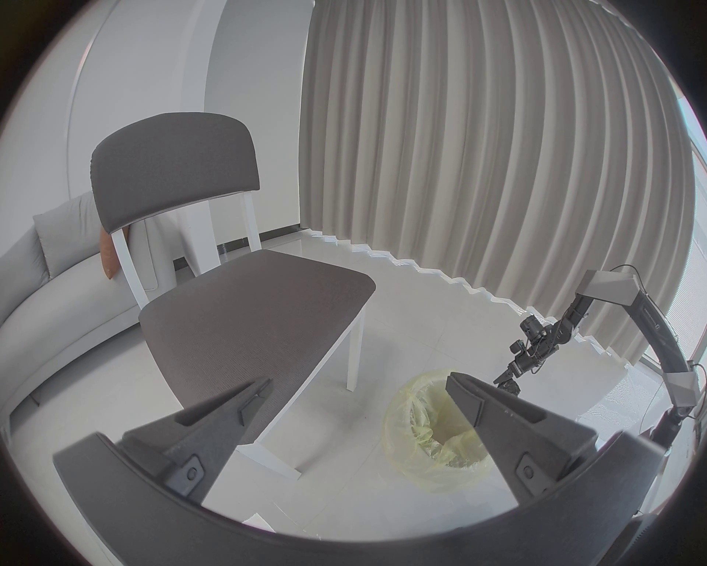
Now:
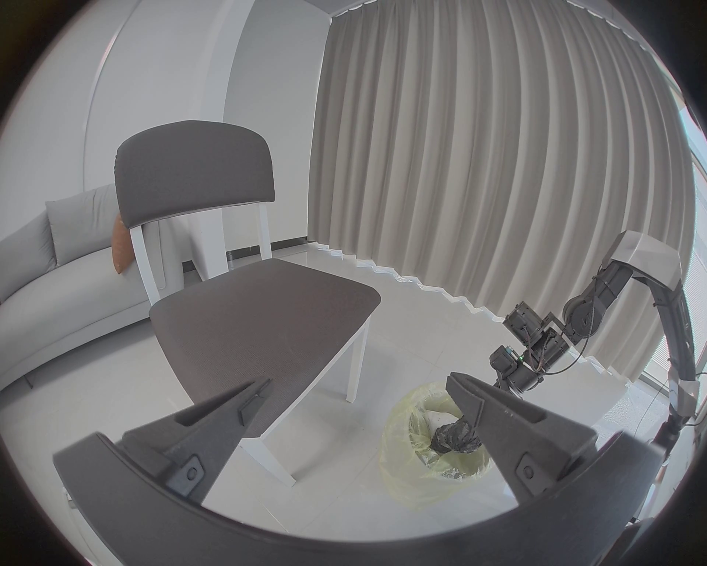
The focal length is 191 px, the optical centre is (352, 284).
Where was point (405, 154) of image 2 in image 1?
[397, 134]
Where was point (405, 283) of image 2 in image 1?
[401, 267]
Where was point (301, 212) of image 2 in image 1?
[292, 199]
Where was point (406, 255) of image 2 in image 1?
[401, 238]
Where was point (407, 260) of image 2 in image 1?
[403, 244]
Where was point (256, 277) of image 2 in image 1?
[245, 271]
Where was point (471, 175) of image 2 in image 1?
[465, 154]
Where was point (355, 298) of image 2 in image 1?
[348, 288]
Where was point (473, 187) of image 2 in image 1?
[468, 165]
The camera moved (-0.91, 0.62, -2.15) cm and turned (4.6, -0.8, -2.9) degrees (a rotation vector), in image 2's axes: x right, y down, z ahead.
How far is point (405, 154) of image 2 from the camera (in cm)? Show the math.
Same point in image 1: (397, 134)
Lens distortion: too large to triangulate
Depth ≈ 126.6 cm
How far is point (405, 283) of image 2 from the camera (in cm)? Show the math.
Same point in image 1: (401, 267)
Lens distortion: small
With the camera's turn undone = (401, 267) rotated by (-4.6, 0.8, 2.9) degrees = (404, 285)
Disparity in y = 285 − 283 = 2 px, too small to triangulate
Depth ≈ 153.8 cm
